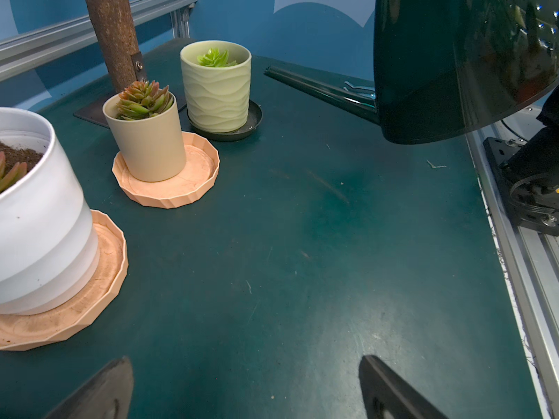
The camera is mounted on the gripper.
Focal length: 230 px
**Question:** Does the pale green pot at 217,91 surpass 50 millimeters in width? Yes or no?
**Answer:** yes

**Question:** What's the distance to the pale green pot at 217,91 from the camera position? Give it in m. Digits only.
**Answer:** 0.336

